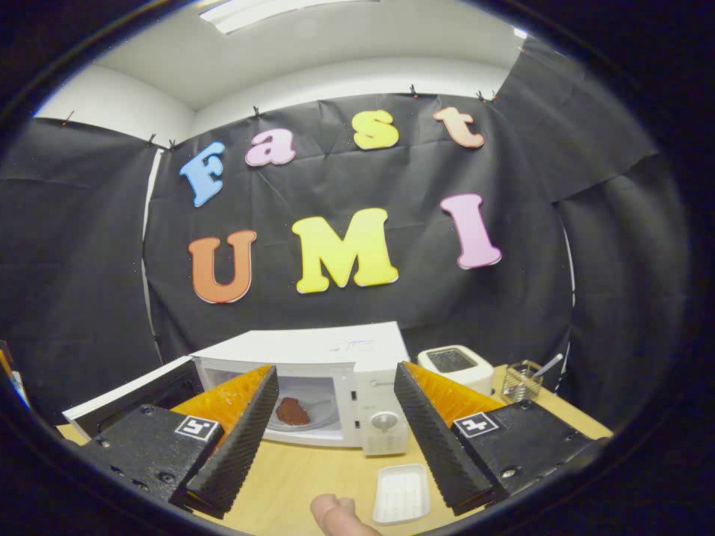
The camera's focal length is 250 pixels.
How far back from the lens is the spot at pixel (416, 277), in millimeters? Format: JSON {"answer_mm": 814}
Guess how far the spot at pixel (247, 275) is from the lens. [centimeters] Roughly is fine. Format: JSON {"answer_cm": 81}
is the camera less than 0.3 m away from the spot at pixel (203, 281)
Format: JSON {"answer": false}
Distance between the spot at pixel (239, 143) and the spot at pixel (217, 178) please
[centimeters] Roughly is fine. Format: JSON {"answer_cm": 23}
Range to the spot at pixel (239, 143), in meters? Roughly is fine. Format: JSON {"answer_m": 0.89}
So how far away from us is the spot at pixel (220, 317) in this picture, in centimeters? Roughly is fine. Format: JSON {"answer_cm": 78}
